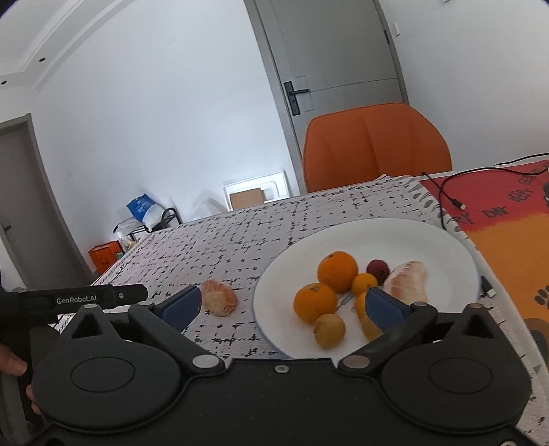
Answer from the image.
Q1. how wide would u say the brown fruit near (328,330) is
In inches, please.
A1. approximately 1.0in

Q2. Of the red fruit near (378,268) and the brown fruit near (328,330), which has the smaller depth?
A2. the brown fruit

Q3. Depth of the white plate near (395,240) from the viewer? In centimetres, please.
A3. approximately 26.9cm

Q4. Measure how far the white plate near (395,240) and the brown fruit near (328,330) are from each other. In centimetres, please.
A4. approximately 13.9cm

